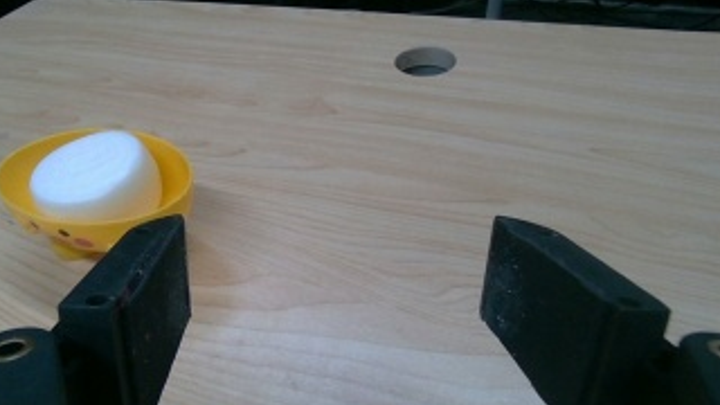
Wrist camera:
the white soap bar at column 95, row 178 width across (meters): 0.063
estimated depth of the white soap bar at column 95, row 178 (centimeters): 24.9
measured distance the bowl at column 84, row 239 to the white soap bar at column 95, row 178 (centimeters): 3.2
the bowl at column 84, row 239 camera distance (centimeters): 24.9
